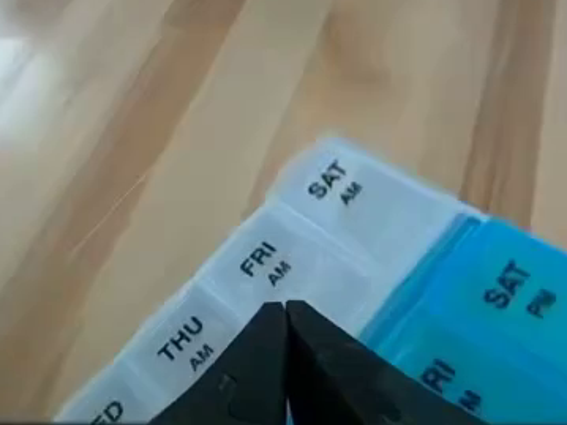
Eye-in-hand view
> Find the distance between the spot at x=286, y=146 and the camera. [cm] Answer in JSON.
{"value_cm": 17.7}
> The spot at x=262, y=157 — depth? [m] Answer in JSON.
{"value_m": 0.176}
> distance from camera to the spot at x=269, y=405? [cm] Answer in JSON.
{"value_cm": 6.3}
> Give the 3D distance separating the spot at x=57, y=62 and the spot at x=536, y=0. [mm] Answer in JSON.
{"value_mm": 202}
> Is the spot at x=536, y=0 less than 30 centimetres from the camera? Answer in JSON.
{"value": true}
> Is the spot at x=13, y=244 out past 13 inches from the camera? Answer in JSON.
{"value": false}
